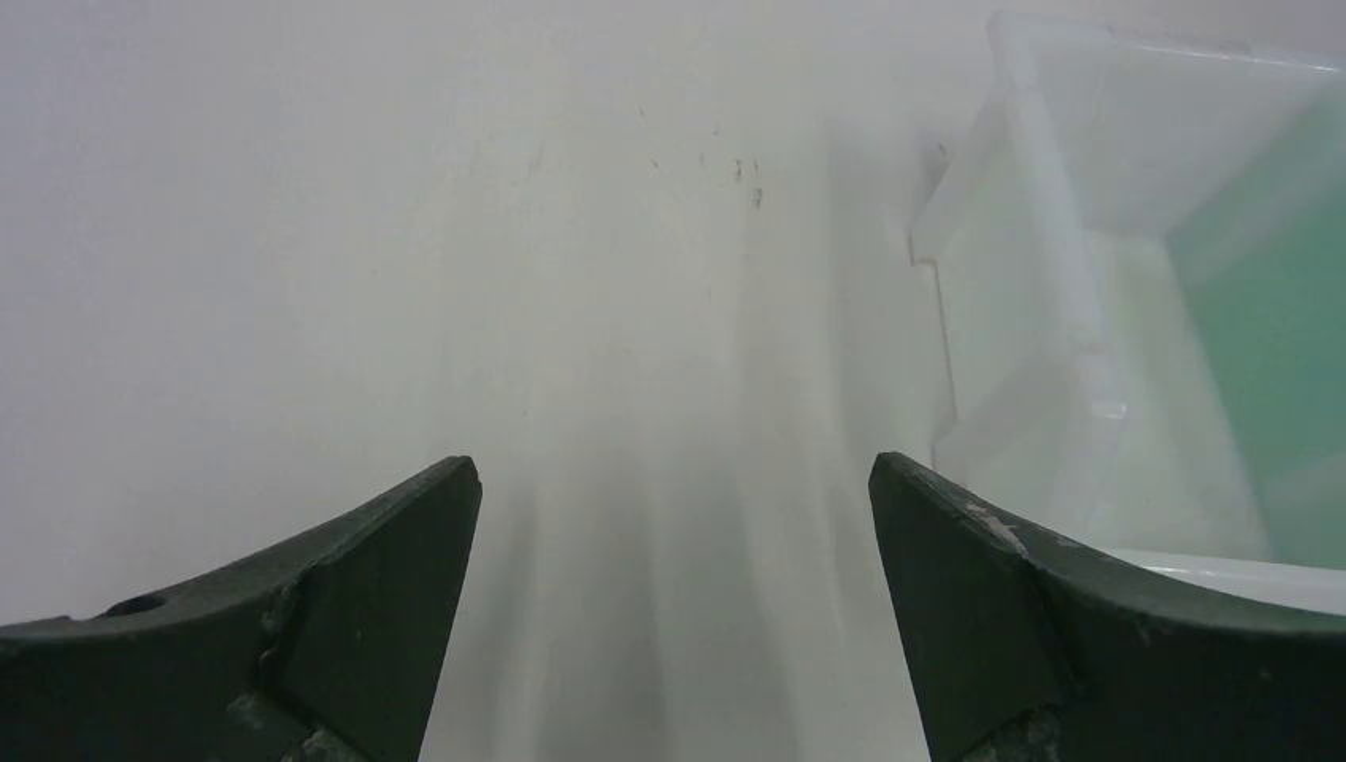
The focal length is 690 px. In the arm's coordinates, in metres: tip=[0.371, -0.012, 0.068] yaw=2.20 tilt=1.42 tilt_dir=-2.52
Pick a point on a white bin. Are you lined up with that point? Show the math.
White bin: pixel (1151, 151)
Where the gripper would land, going straight down: (665, 552)
Gap right in the picture ≈ 0.168 m
Gap up in the picture ≈ 0.131 m
Picture right, in the arm's axes = (cos(yaw), sin(yaw)) = (cos(2.20), sin(2.20)) = (-0.589, 0.808)
Picture up, in the arm's axes = (-sin(yaw), cos(yaw)) = (-0.808, -0.589)
Move = gap right × picture right + gap up × picture up = 0.168 × (-0.589, 0.808) + 0.131 × (-0.808, -0.589) = (-0.205, 0.059) m
Target = tip + move = (0.371, -0.012) + (-0.205, 0.059) = (0.166, 0.047) m
Distance to move = √((-0.205)² + 0.059²) = 0.213 m
Lined up (within 0.02 m)? 0.213 ≥ 0.02, so no
